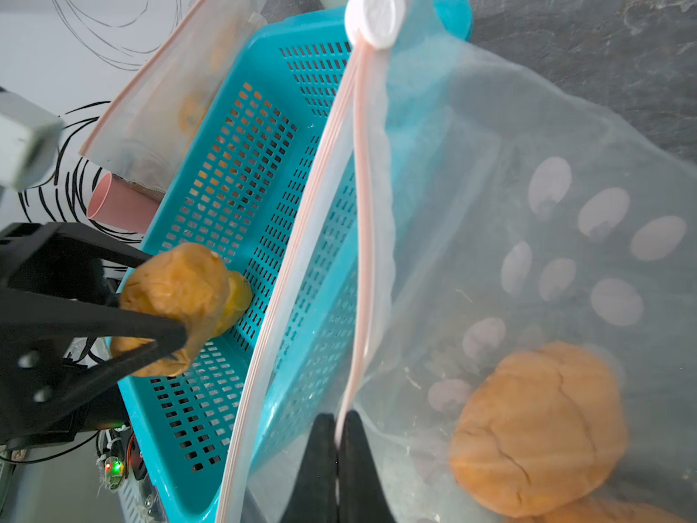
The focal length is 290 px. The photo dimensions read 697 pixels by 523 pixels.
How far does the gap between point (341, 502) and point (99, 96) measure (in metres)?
0.697

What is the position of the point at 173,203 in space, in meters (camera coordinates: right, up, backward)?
(-0.195, 0.060, -0.316)

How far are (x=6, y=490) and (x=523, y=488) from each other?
94.7 cm

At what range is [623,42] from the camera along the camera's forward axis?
0.721 ft

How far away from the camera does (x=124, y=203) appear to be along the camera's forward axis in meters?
0.457

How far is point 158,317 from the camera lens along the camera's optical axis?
0.152 m

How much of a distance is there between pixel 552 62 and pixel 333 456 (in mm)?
306

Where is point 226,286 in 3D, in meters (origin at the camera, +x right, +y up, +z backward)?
(-0.080, -0.015, -0.187)

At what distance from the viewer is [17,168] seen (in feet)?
0.372

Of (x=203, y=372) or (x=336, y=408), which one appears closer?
(x=336, y=408)

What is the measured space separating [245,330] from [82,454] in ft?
1.287

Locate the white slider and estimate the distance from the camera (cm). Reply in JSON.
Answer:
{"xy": [371, 20], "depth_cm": 7.5}

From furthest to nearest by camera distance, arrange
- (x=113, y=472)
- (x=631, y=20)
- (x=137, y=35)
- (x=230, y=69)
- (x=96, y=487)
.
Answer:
(x=137, y=35), (x=96, y=487), (x=113, y=472), (x=230, y=69), (x=631, y=20)

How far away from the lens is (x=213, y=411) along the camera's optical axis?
25.4 centimetres

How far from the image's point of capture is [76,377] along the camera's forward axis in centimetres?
14.3

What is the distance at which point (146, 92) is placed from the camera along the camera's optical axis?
0.273 m

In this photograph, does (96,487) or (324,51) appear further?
(96,487)

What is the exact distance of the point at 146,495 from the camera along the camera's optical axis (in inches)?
13.56
